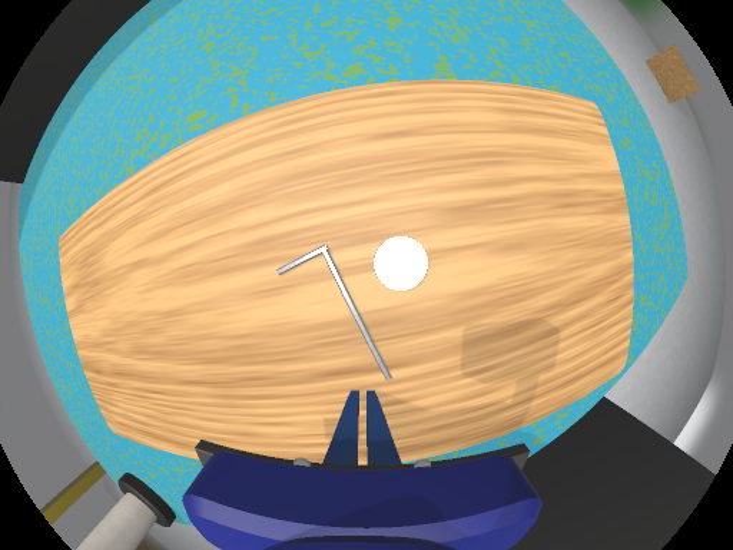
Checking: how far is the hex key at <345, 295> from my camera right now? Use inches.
4.4 in
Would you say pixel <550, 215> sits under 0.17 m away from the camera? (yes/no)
yes
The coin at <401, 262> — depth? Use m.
0.110 m
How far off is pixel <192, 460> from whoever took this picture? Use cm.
12.9 cm
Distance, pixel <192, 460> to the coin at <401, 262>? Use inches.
8.7 in
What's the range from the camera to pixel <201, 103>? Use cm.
10.5 cm
